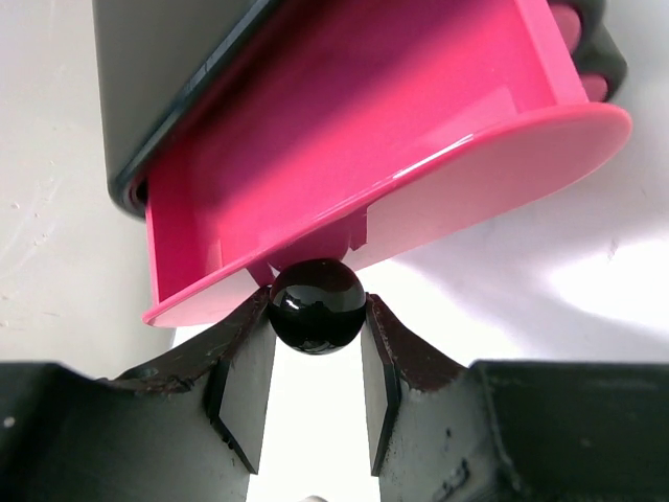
(1) Tell me the distance from the viewpoint to the round black knob. Give it in mm. A rough figure will do.
Solution: About 122 mm.
(2) Looking at the picture, what's the actual width of the round black knob? Give it in mm. A rough figure will do.
Solution: About 29 mm.
